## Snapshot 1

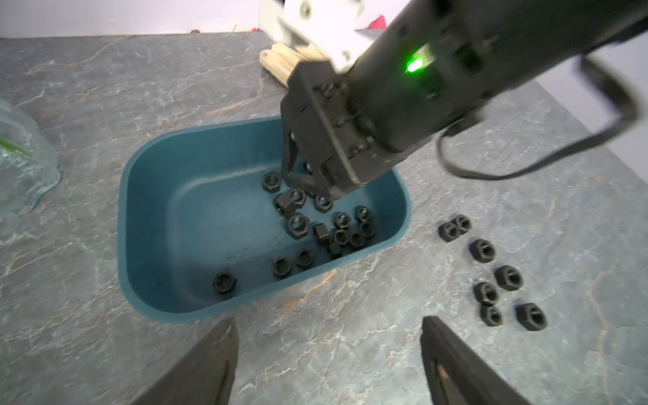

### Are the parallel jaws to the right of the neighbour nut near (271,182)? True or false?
true

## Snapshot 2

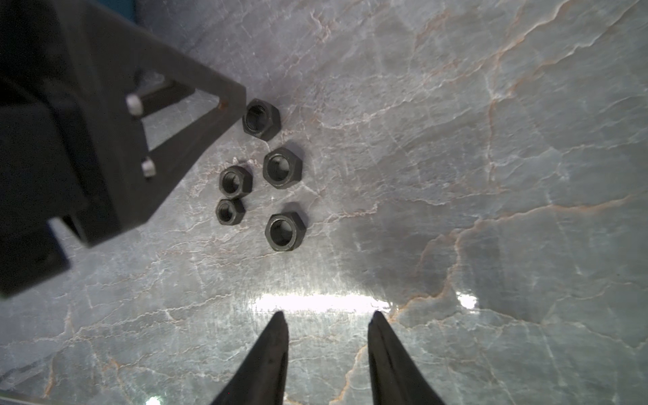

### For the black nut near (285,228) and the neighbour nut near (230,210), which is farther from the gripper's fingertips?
neighbour nut

